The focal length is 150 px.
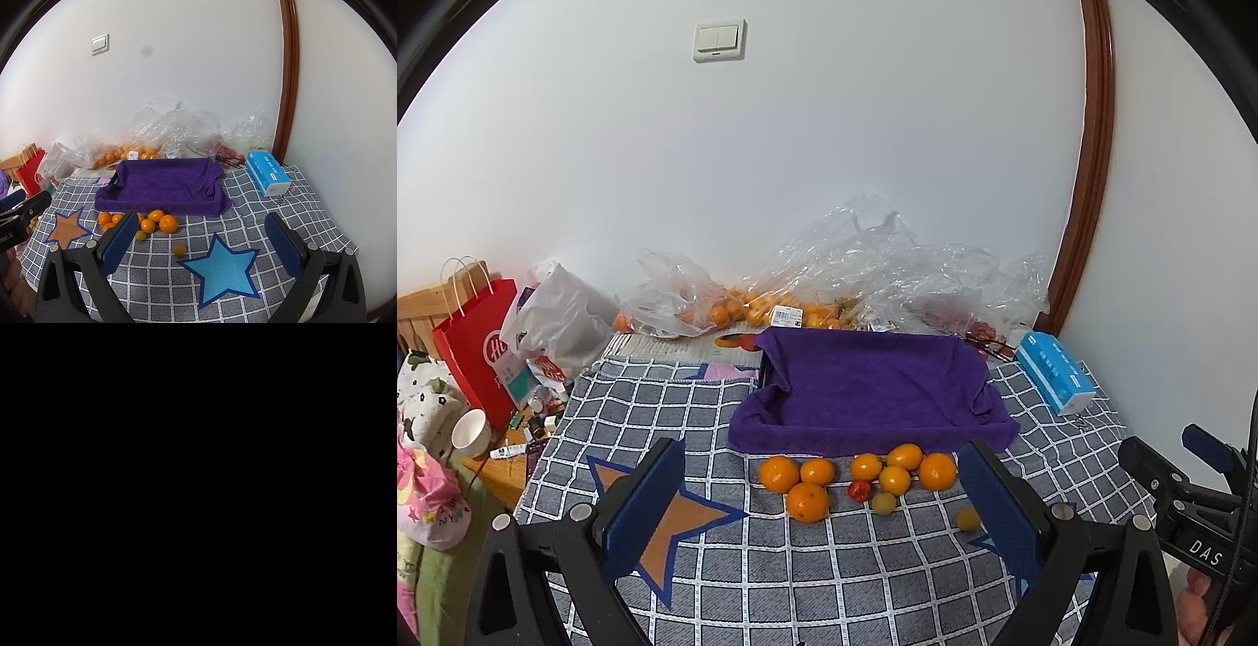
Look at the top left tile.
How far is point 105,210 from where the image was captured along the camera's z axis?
358 mm

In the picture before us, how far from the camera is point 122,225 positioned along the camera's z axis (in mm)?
83

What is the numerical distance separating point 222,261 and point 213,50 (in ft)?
2.170

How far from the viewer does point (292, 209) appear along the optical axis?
0.361 metres

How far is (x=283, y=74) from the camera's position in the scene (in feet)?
1.639

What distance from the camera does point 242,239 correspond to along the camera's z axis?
303 millimetres

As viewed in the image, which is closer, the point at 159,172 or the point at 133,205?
the point at 133,205

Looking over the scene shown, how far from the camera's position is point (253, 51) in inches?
17.93

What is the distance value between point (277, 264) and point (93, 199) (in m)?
0.531

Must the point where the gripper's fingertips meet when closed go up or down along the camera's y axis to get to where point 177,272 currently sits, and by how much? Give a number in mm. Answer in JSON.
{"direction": "down", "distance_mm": 160}

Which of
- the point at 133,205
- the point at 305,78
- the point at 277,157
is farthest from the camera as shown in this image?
the point at 277,157

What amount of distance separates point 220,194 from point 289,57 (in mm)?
616

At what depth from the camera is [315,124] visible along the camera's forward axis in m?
0.433

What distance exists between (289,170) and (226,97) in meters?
0.385

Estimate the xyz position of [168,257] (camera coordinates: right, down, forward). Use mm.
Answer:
(-67, 184, 275)

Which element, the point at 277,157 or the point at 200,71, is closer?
the point at 200,71

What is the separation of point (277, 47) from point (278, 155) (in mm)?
521

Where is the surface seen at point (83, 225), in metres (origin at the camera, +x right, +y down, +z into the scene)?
(-0.323, 0.156, 0.303)

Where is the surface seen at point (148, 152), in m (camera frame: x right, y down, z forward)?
(-0.203, -0.062, 0.562)

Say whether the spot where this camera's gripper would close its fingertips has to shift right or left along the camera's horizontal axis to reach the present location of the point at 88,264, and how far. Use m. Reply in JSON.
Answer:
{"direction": "left", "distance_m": 0.054}

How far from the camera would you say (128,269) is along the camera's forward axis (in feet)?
0.767

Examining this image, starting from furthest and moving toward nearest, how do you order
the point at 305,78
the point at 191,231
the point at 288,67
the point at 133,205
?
the point at 288,67 > the point at 305,78 > the point at 133,205 > the point at 191,231

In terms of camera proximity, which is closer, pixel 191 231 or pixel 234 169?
pixel 191 231

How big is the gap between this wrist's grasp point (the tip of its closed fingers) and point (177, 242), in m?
0.223

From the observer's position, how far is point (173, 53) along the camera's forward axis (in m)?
0.448

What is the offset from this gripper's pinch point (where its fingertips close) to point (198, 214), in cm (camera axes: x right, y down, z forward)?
(-1.0, 7.7, 23.8)

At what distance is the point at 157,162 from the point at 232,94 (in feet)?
1.302
